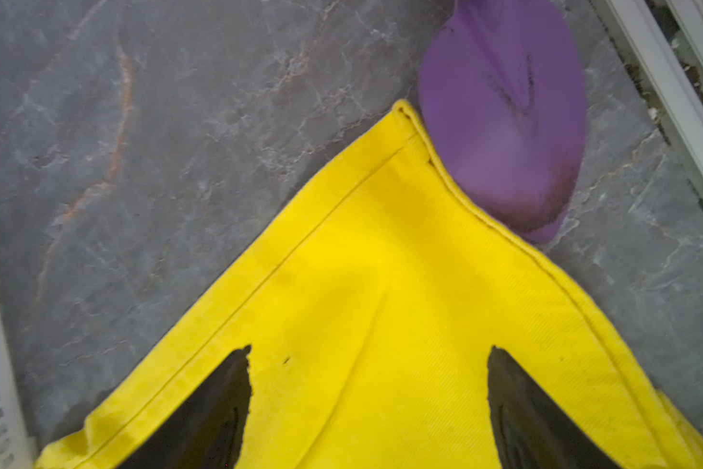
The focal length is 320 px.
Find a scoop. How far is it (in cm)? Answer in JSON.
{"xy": [501, 70], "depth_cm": 12.5}
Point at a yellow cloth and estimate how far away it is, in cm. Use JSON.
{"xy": [379, 286], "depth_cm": 16.8}
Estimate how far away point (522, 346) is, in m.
0.154
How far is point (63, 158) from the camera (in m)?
0.205
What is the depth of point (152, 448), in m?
0.061
